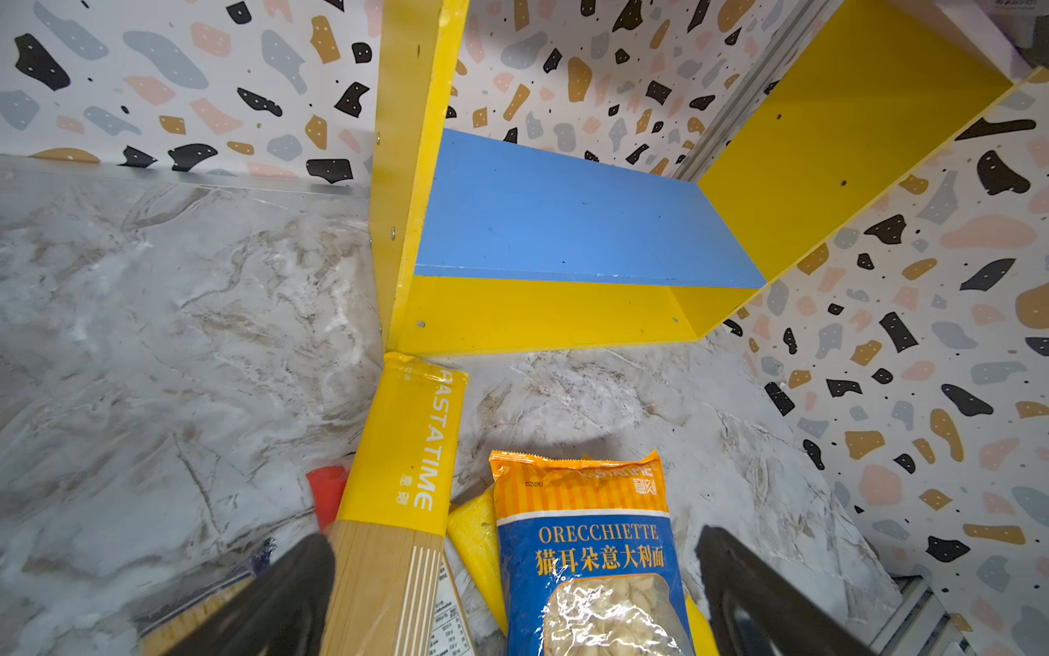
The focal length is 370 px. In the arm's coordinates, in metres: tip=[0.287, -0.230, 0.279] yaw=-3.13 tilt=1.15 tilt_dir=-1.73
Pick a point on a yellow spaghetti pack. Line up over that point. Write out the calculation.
Yellow spaghetti pack: pixel (403, 454)
Where the gripper would land: (400, 616)
Offset right in the image ≈ -0.017 m
Offset up in the image ≈ 0.106 m
Image right, in the arm's axes = (cos(yaw), sin(yaw)) = (cos(-3.13), sin(-3.13)) = (-1.000, -0.012)
Image up, in the arm's axes = (-sin(yaw), cos(yaw)) = (0.012, -1.000)
Move = offset right × image right + offset up × image up = -0.017 × (-1.000, -0.012) + 0.106 × (0.012, -1.000) = (0.018, -0.106) m
Target = tip + move = (0.287, -0.230) + (0.018, -0.106) = (0.305, -0.336) m
Distance to move = √(0.018² + (-0.106)²) = 0.108 m
Already lined up (within 0.02 m)? 0.108 ≥ 0.02, so no
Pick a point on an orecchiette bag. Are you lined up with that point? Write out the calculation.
Orecchiette bag: pixel (596, 556)
Where the gripper would land: (400, 616)
Offset right in the image ≈ 0.147 m
Offset up in the image ≈ 0.038 m
Image right, in the arm's axes = (cos(yaw), sin(yaw)) = (cos(-3.13), sin(-3.13)) = (-1.000, -0.012)
Image up, in the arm's axes = (-sin(yaw), cos(yaw)) = (0.012, -1.000)
Move = offset right × image right + offset up × image up = 0.147 × (-1.000, -0.012) + 0.038 × (0.012, -1.000) = (-0.147, -0.040) m
Target = tip + move = (0.287, -0.230) + (-0.147, -0.040) = (0.140, -0.270) m
Distance to move = √((-0.147)² + (-0.040)²) = 0.152 m
Lined up (within 0.02 m)? 0.152 ≥ 0.02, so no
